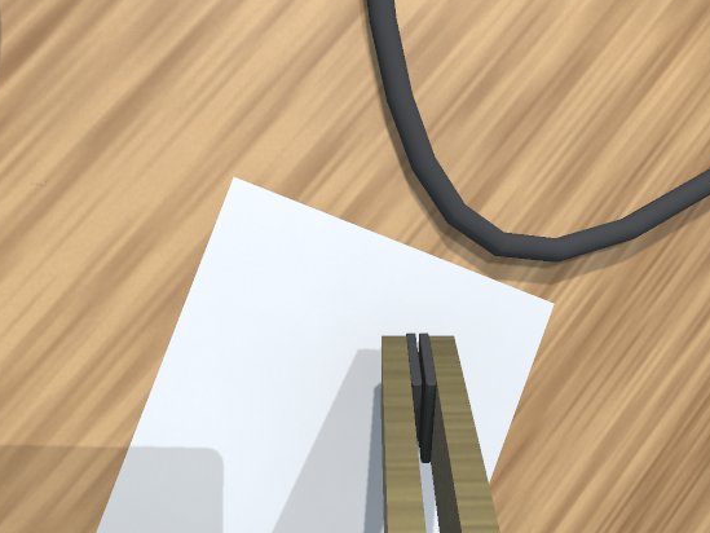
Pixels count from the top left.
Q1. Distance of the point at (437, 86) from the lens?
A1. approx. 122 mm

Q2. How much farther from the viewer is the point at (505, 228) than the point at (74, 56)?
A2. approx. 23 mm

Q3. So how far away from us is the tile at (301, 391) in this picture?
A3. approx. 119 mm

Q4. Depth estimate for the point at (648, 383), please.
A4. approx. 143 mm

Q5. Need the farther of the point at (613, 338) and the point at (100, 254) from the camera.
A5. the point at (613, 338)

